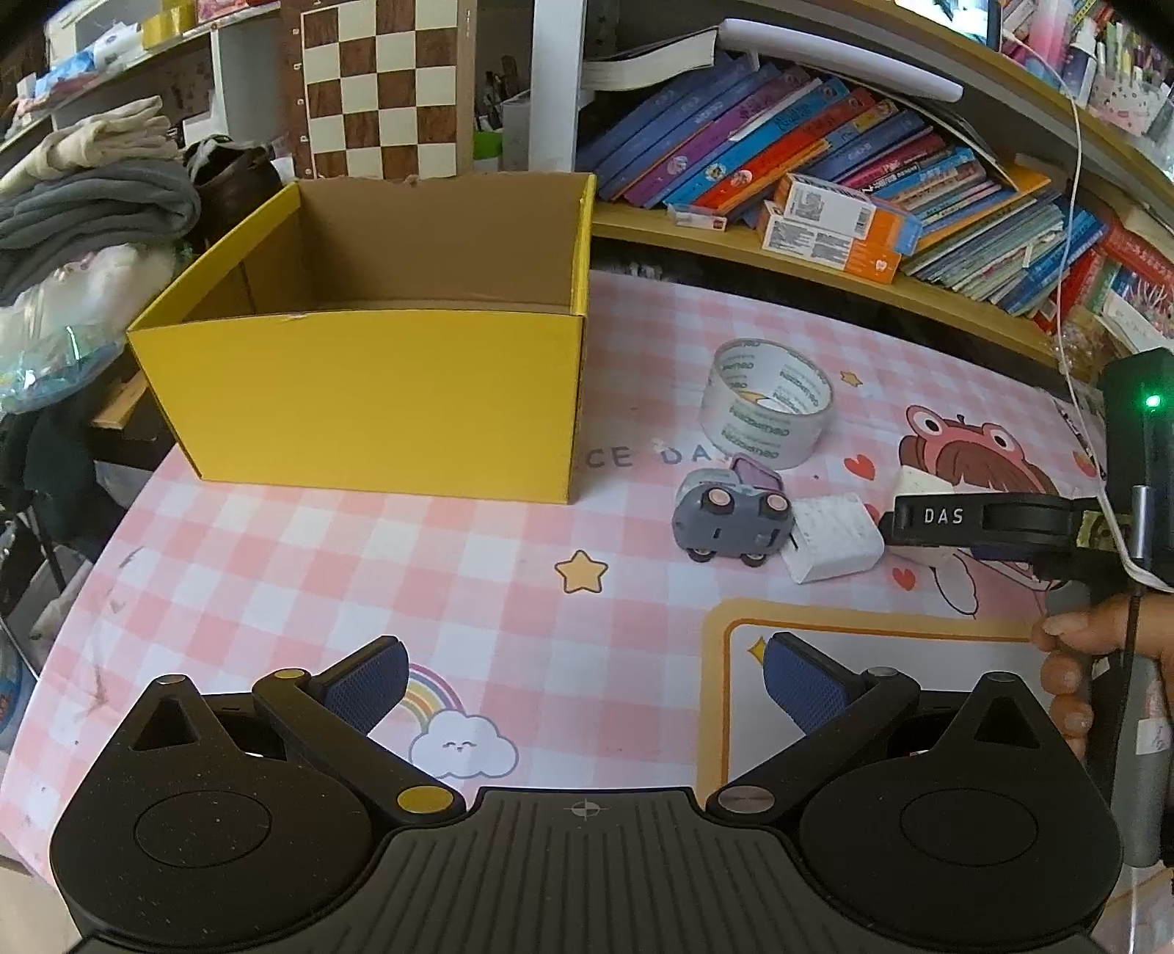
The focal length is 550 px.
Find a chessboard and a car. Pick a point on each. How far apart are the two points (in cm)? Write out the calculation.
Chessboard: pixel (374, 88), depth ≈ 28.8 cm
Car: pixel (734, 517), depth ≈ 26.0 cm
Offset in the image plane ≈ 38.3 cm
Depth offset = 28.8 - 26.0 = 2.8 cm
Distance = √(offset in the image plane² + depth offset²) = √(38.3² + 2.8²) = 38.4 cm
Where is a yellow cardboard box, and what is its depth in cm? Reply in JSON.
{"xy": [381, 396], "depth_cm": 24.0}
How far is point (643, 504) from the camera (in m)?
0.305
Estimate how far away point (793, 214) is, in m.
0.440
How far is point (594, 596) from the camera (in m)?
0.264
